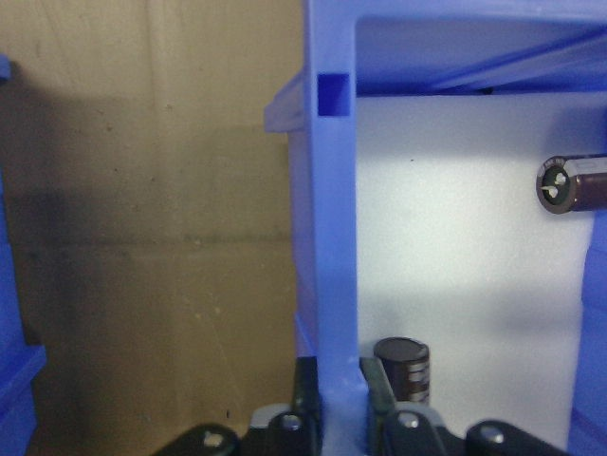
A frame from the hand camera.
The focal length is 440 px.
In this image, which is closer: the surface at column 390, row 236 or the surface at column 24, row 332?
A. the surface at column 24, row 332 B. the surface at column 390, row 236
B.
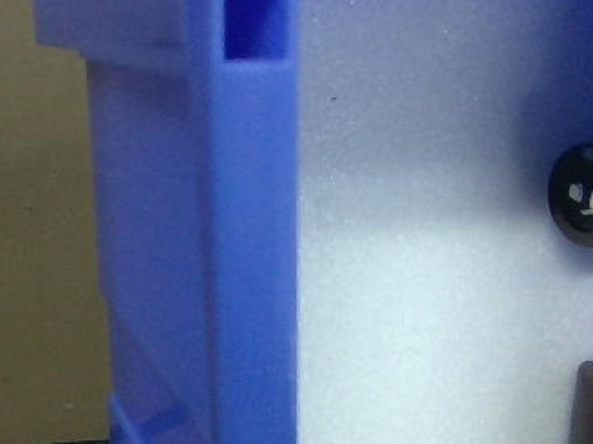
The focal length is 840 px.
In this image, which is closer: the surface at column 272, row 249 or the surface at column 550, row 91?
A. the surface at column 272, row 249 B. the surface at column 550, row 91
A.
